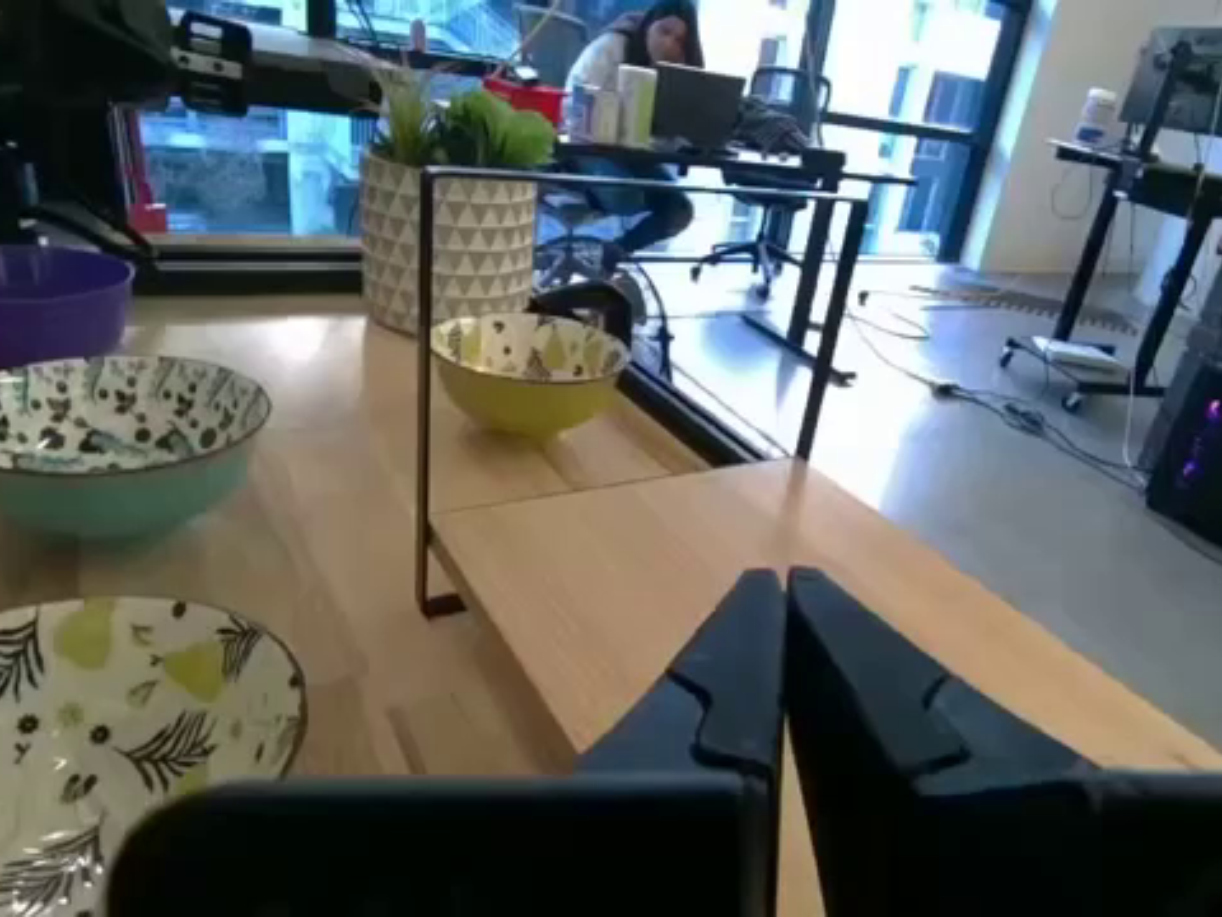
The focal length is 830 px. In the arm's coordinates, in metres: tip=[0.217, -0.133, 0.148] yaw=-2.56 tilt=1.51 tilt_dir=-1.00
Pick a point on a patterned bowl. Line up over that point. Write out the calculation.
Patterned bowl: pixel (75, 709)
Spot straight below the gripper: below the image
Gap right in the image ≈ -0.186 m
Gap up in the image ≈ 0.103 m
Image right, in the arm's axes = (cos(yaw), sin(yaw)) = (cos(-2.56), sin(-2.56)) = (-0.836, -0.549)
Image up, in the arm's axes = (-sin(yaw), cos(yaw)) = (0.549, -0.836)
Move = gap right · image right + gap up · image up = -0.186 · (-0.836, -0.549) + 0.103 · (0.549, -0.836) = (0.212, 0.016) m
Target = tip + move = (0.217, -0.133) + (0.212, 0.016) = (0.429, -0.117) m
Length of the move = √(0.212² + 0.016²) = 0.213 m
Lined up before the move (within 0.02 m)? 0.213 ≥ 0.02, so no
